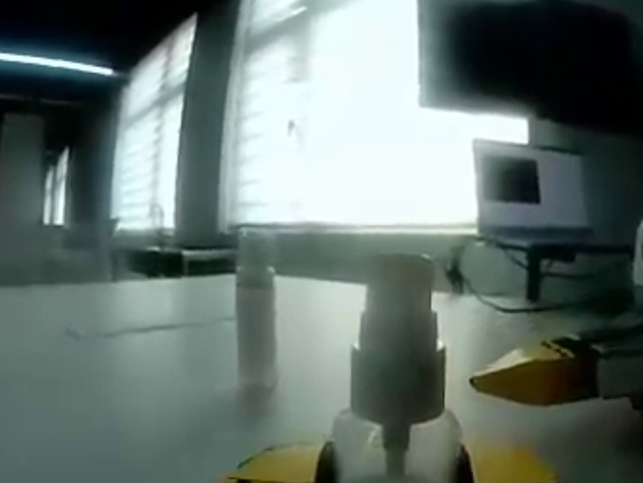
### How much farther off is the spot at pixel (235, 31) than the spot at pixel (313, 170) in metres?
0.48 m

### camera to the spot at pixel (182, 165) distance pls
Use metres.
2.59 m

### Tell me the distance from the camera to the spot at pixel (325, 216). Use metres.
1.74 m

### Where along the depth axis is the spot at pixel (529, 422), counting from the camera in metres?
0.22 m

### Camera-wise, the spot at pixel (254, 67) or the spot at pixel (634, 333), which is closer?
the spot at pixel (634, 333)

